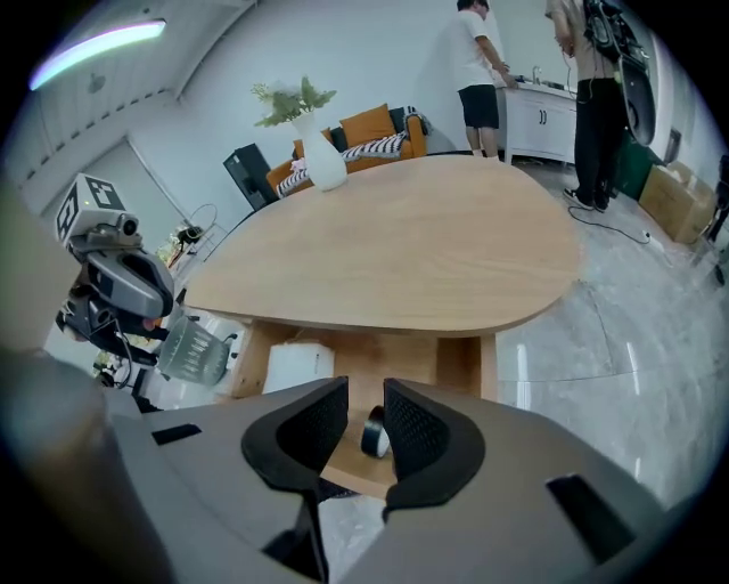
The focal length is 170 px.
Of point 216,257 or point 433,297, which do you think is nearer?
point 433,297

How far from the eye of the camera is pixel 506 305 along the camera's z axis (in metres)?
0.114

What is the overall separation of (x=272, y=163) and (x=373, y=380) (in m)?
2.995

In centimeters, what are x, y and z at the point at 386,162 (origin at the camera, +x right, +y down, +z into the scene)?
(17.5, -115.1, 125.2)

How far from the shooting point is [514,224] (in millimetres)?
156

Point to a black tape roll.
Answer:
[374, 434]

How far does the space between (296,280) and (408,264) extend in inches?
5.70

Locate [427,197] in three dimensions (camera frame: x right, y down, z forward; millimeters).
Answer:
(97, -155, 240)

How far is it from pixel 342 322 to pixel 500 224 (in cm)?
21.0

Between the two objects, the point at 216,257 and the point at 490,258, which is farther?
the point at 216,257

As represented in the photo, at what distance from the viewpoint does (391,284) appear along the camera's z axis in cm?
16.3

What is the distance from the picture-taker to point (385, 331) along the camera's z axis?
0.145 meters

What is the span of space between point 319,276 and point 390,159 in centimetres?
153.5

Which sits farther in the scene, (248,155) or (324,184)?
(248,155)

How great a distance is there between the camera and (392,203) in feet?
0.857

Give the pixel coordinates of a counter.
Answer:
(535, 90)

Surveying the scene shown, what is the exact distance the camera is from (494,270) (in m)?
0.134

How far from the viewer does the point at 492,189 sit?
0.207m

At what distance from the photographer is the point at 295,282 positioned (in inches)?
8.57
